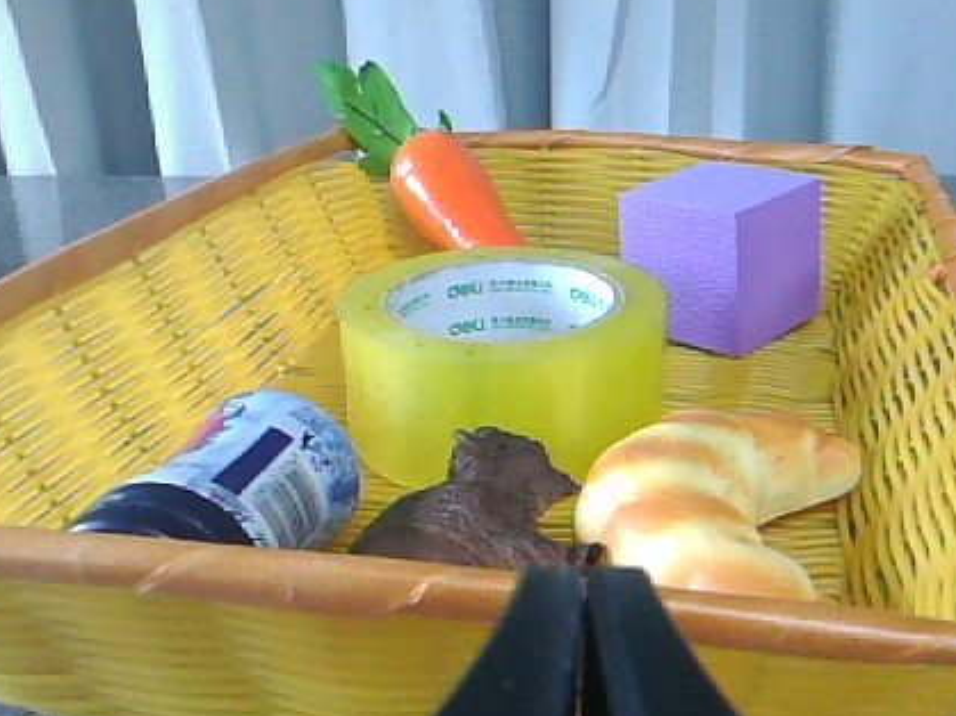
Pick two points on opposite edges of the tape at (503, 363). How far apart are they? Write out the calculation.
True span ≈ 10.3 cm
Opposite edges: (344, 374), (665, 353)
Span in pixels = √((665 − 344)² + (374 − 353)²) = 322 px
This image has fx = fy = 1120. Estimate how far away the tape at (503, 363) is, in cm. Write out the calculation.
Depth = focal length × true span ÷ span in pixels = 1120 × 10.3 ÷ 322 = 35.8 cm
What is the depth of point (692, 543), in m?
0.265
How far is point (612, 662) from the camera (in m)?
0.090
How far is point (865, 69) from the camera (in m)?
0.712
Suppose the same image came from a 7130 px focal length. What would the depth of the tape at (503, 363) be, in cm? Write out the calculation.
Depth = focal length × true span ÷ span in pixels = 7130 × 10.3 ÷ 322 = 228.1 cm
